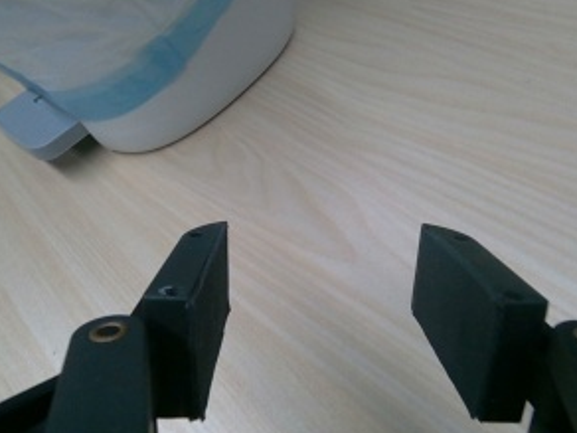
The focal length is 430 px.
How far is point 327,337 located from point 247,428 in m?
0.05

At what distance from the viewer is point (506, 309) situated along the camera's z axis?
70 millimetres

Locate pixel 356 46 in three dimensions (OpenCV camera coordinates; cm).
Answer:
(4.6, -11.5, 29.2)

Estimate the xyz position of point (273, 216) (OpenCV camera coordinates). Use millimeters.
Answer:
(-8, 0, 224)

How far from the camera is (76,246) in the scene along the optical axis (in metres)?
0.24

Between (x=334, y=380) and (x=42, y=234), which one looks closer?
(x=334, y=380)

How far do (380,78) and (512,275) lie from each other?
0.709 ft

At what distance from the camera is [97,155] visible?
10.95 inches

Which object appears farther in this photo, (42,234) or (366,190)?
(42,234)

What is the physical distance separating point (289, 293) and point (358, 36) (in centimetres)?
19.5

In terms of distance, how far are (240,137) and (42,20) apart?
116 mm

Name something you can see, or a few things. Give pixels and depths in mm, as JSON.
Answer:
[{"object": "bin", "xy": [198, 84], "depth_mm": 248}]

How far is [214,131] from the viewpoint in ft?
0.88

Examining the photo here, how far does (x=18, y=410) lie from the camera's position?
0.06 meters

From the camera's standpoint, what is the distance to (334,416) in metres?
0.16

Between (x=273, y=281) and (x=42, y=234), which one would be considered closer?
(x=273, y=281)

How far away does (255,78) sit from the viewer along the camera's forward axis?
28.4cm

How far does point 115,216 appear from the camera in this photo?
9.63 inches
